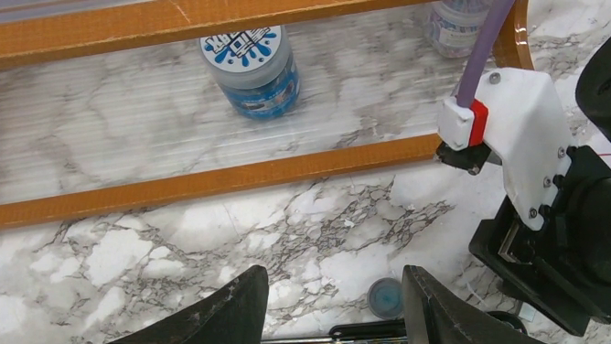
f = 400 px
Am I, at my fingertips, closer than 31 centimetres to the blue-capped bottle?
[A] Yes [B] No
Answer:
A
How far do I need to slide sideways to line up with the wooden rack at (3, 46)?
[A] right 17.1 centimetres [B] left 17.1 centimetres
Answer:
B
